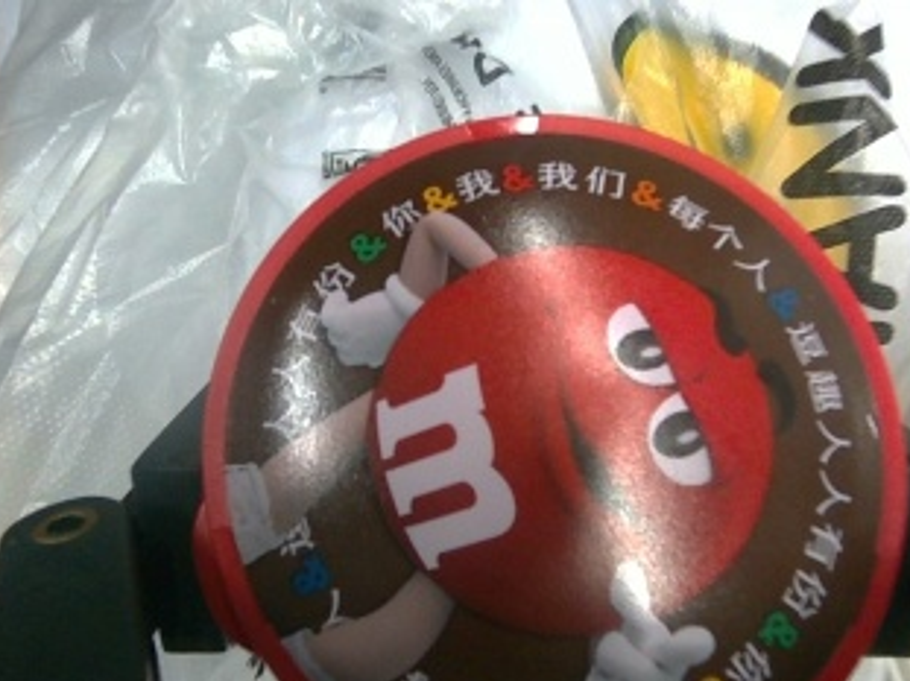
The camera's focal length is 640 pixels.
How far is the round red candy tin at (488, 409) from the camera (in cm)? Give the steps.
True span ~ 5.7 cm
Endpoints: (209, 409), (893, 409)
Span in pixels = 893 - 209 = 684 px
Distance from the camera = focal length * true span / span in pixels = 640 * 5.7 / 684 = 5.3 cm
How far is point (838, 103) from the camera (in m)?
0.151
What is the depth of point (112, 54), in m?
0.170
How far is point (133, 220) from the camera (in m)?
0.139
